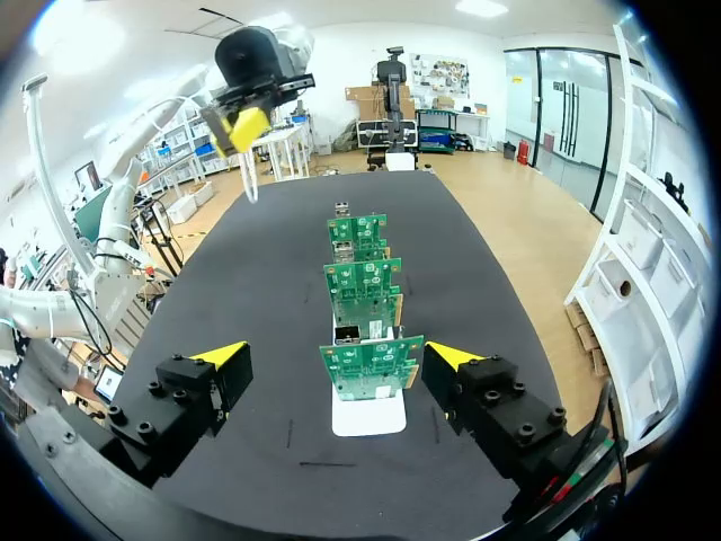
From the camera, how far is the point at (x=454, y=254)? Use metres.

0.407 m.

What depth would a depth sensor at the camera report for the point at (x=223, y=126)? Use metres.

0.145 m.

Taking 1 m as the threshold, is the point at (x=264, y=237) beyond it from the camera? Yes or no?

No.

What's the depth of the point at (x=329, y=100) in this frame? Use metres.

3.125 m.

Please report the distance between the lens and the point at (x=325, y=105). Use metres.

3.170 m.

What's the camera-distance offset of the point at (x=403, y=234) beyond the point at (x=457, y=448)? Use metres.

0.298 m.

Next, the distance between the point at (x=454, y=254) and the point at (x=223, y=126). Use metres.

0.404 m.

